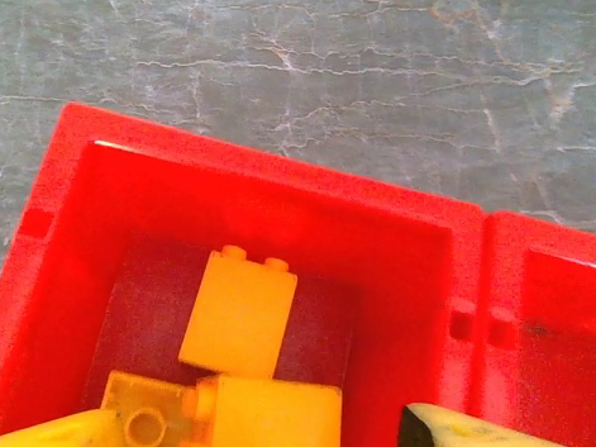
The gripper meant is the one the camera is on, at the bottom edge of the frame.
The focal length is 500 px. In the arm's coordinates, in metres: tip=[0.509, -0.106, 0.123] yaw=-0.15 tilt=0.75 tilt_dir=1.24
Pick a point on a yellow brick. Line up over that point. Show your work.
Yellow brick: at (235, 329)
Spot straight below the gripper: (229, 419)
Error right in the image ≈ 0.004 m
Error up in the image ≈ 0.028 m
Image right, in the arm's axes = (cos(yaw), sin(yaw)) = (cos(-0.15), sin(-0.15)) = (0.989, -0.149)
Image up, in the arm's axes = (-sin(yaw), cos(yaw)) = (0.149, 0.989)
Move = error right * image right + error up * image up = 0.004 * (0.989, -0.149) + 0.028 * (0.149, 0.989) = (0.008, 0.027) m
Target = tip + move = (0.509, -0.106) + (0.008, 0.027) = (0.517, -0.079) m
Length of the move = sqrt(0.008^2 + 0.027^2) = 0.028 m
Already lined up (within 0.02 m)? 0.028 >= 0.02, so no
